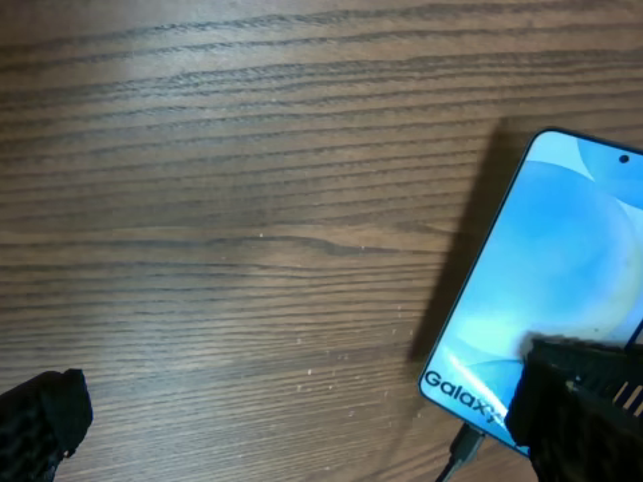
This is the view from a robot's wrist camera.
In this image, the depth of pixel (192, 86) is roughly 6.4 inches.
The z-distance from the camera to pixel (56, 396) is 3.3 inches.
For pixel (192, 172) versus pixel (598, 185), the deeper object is pixel (598, 185).
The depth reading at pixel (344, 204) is 8.2 inches.
